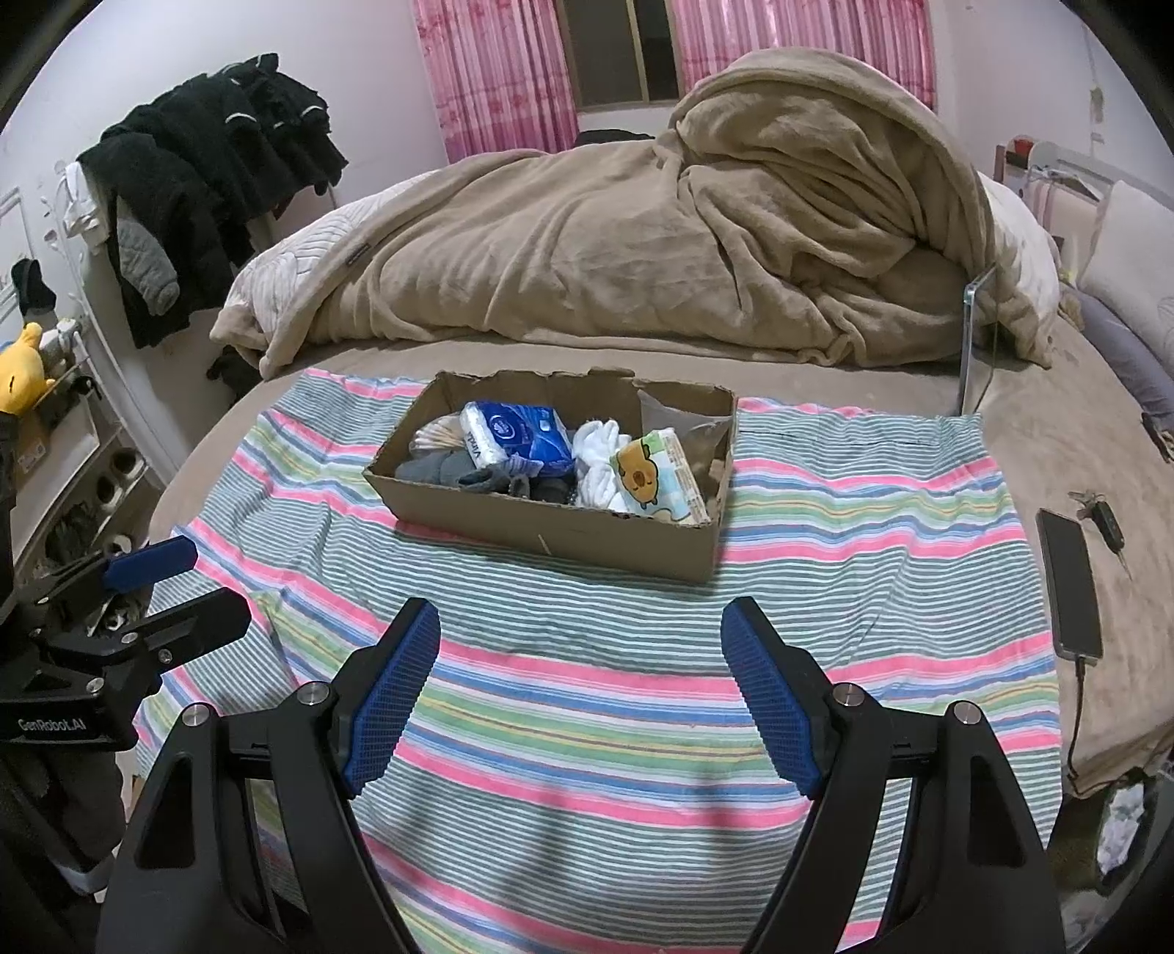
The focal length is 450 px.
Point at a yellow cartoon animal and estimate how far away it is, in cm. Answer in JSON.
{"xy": [637, 472], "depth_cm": 26.2}
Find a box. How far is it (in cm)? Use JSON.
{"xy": [625, 541], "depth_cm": 26.4}
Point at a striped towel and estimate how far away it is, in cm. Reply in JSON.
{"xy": [580, 787], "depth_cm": 22.0}
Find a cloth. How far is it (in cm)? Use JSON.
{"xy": [743, 233], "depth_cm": 44.2}
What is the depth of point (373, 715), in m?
0.073
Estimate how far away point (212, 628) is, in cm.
10.9
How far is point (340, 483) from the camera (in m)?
0.409
